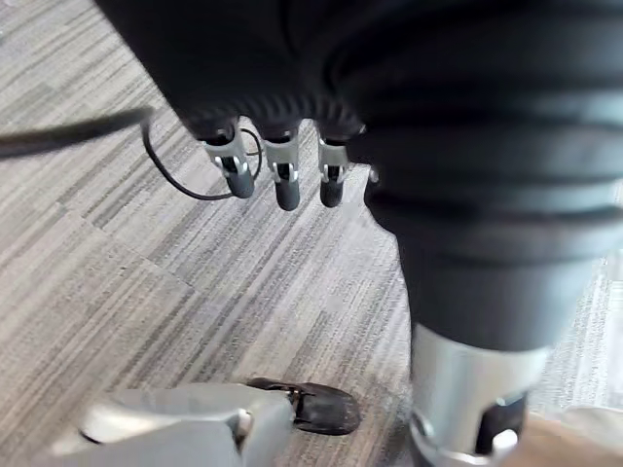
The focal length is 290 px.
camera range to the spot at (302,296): 51.8 centimeters
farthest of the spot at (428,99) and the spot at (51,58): The spot at (51,58)
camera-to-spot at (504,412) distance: 6.8 centimeters
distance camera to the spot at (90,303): 47.6 centimeters
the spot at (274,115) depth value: 7.5 centimeters
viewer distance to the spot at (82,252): 50.1 centimeters
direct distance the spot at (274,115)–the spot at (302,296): 46.2 centimeters
